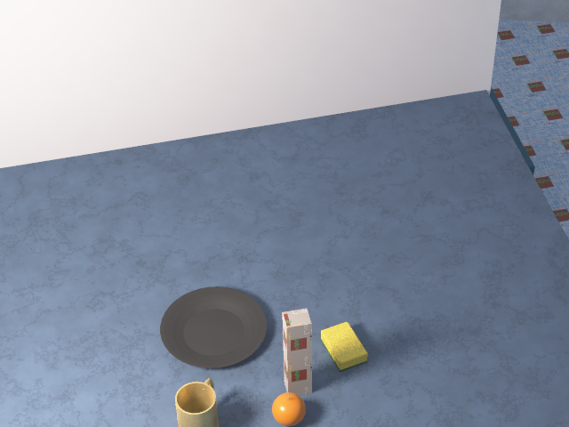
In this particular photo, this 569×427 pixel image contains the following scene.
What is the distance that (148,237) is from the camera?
285.3cm

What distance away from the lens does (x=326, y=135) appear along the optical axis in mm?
3093

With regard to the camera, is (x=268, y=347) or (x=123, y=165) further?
(x=123, y=165)

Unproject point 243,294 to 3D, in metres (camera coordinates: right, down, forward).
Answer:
(-0.087, 0.170, 2.698)

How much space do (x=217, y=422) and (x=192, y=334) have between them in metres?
0.26

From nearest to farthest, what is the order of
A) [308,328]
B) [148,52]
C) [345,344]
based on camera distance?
1. [308,328]
2. [345,344]
3. [148,52]

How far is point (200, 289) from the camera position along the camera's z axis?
106.64 inches

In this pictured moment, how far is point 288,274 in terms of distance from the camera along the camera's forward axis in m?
2.77

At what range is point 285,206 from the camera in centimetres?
291.7

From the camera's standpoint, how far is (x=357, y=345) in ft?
8.46

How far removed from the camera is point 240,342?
103.31 inches

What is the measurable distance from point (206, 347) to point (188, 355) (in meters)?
0.05

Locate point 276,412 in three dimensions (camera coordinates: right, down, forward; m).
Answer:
(-0.014, 0.381, 2.447)

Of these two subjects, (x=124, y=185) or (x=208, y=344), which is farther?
(x=124, y=185)

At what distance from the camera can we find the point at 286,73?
3028 mm

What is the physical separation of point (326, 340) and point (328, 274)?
21.2 centimetres

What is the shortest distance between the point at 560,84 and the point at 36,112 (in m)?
2.33
